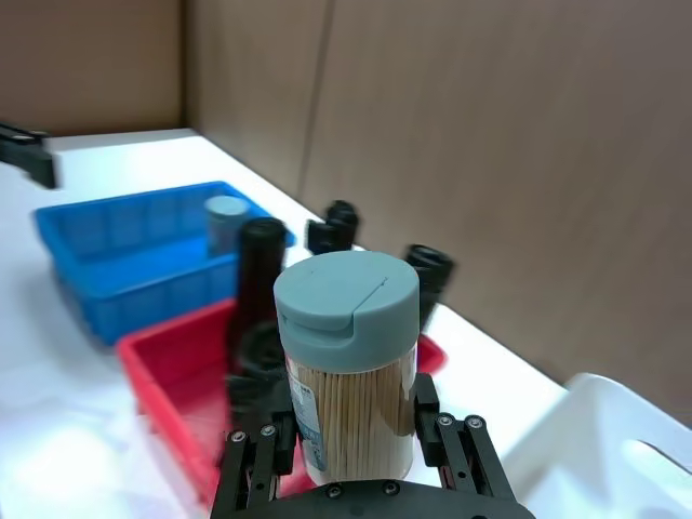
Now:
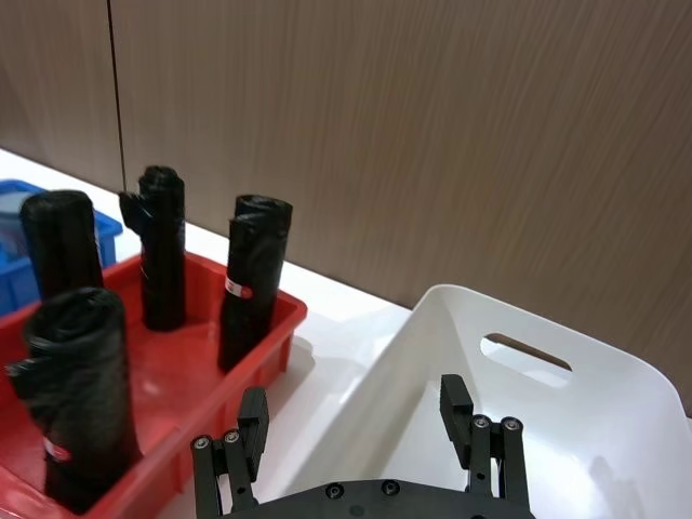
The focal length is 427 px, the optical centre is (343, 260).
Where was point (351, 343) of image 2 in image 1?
[480, 397]
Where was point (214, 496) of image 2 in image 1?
on the gripper
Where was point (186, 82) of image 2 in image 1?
[374, 115]
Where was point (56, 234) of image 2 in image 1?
[260, 256]
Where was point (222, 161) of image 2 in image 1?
[390, 190]
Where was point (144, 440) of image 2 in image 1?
hidden
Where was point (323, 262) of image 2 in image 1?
[467, 305]
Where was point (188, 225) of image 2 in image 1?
hidden
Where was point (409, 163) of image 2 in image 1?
[582, 232]
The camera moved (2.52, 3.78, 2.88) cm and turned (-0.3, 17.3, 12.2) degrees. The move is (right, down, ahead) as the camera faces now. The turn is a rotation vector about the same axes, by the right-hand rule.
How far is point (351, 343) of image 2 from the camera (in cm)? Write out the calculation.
Same point in image 1: (480, 397)
Lens distortion: small
With the camera's turn undone = (480, 397) rotated by (0.3, -17.3, -12.2) degrees = (371, 370)
Disparity in y = 370 - 343 = 27 px
Pixels from centre = 370 - 260 = 110 px
Depth = (focal length * move down - pixels from centre * move ahead) / disparity = (427 * 3.78 - 110 * 2.88) / 27 = (1614.06 - 316.8) / 27 = 1297.26 / 27 = 48.0 cm
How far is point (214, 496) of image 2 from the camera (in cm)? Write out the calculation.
Same point in image 1: it moves with the camera, so can't triangulate
Depth ~ 12.0 cm
